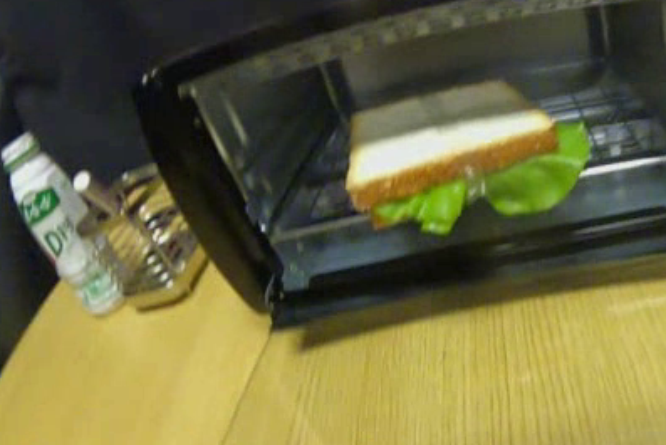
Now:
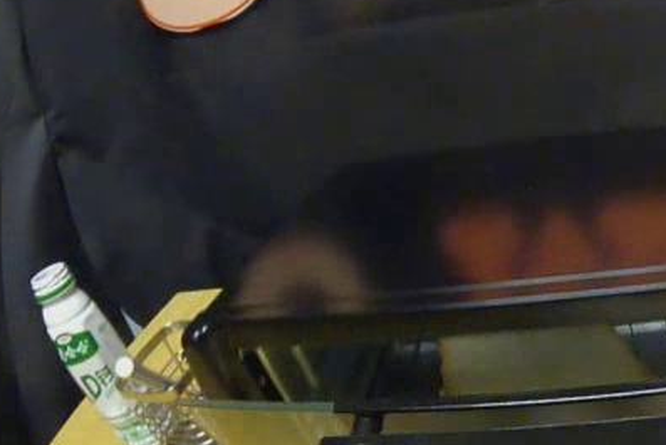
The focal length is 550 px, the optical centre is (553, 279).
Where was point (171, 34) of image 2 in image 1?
out of view
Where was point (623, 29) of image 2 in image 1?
out of view
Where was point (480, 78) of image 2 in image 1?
out of view
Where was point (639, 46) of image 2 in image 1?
out of view
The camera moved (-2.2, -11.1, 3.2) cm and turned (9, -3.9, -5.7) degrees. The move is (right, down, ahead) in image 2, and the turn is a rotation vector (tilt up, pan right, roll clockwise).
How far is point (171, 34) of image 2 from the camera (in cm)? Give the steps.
In image 1: out of view, so can't triangulate
Depth by eye ≈ 53.1 cm
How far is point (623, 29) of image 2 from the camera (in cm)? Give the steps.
In image 1: out of view, so can't triangulate
Depth by eye ≈ 52.6 cm
